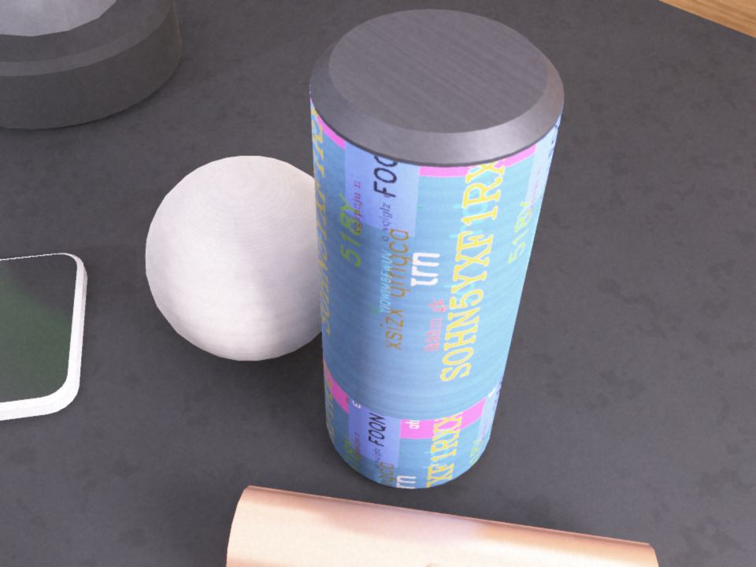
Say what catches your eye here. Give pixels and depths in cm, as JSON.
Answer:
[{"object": "can", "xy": [424, 231], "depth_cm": 16.9}]

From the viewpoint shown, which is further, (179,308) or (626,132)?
(626,132)

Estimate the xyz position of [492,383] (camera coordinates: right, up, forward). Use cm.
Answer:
(3.1, -2.7, 22.4)

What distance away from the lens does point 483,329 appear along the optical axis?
7.80 inches

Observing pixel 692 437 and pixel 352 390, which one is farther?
pixel 692 437

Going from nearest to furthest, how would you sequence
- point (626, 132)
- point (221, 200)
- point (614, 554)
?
point (614, 554) → point (221, 200) → point (626, 132)

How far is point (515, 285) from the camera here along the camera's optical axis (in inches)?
7.72

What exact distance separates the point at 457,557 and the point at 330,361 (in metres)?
0.061

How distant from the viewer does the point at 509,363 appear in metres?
0.286

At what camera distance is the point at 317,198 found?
0.187 metres

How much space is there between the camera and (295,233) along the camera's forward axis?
24.4cm

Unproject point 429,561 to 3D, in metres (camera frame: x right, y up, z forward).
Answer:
(0.013, -0.071, 0.211)

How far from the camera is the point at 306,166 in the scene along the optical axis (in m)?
0.355

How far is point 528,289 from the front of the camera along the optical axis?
0.309m

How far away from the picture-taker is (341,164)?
0.546 feet

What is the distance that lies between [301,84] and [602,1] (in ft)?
0.593

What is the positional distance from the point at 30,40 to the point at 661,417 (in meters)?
0.295

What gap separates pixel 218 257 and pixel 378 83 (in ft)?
0.302
